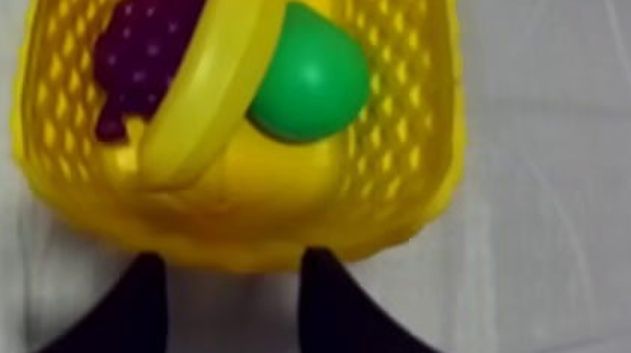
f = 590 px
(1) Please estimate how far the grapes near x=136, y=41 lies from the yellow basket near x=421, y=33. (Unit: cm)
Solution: Measured point to point, the grapes near x=136, y=41 and the yellow basket near x=421, y=33 are 13.7 cm apart.
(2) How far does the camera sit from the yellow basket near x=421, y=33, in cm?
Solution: The yellow basket near x=421, y=33 appears at a camera distance of 27.6 cm.
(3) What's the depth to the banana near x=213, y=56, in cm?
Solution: The banana near x=213, y=56 appears at a camera distance of 24.8 cm.
